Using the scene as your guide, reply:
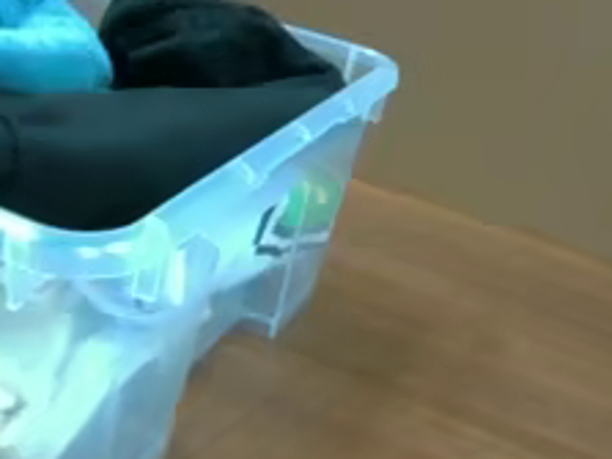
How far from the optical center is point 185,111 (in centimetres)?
36.2

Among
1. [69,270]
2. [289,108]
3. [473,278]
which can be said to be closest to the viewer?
[69,270]

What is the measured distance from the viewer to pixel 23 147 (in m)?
0.306

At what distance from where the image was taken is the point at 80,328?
0.288m

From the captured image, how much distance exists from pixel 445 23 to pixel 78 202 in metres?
0.352

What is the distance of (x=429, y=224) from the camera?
0.611 meters

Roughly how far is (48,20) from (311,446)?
0.272m

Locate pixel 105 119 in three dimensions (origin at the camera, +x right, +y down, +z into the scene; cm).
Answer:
(-7.4, -4.1, 33.3)

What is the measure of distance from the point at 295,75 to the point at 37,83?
0.130 meters

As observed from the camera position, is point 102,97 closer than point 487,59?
Yes

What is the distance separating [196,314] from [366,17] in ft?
1.105

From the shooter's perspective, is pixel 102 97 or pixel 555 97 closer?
pixel 102 97

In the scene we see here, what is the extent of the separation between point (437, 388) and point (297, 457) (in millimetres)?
92

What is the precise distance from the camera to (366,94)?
40.0 centimetres

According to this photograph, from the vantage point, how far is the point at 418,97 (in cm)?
62.0

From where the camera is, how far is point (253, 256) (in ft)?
1.286

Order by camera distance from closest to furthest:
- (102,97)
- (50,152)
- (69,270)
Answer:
(69,270) → (50,152) → (102,97)

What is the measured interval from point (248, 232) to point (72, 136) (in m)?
0.079

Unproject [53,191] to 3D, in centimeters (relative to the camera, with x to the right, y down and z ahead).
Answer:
(-8.7, -1.4, 31.2)

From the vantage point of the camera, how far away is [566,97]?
1.907 feet

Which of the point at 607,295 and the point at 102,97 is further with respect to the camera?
the point at 607,295

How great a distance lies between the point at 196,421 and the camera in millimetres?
391

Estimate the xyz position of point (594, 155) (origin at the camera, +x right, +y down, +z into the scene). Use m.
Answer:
(0.194, -0.050, 0.589)
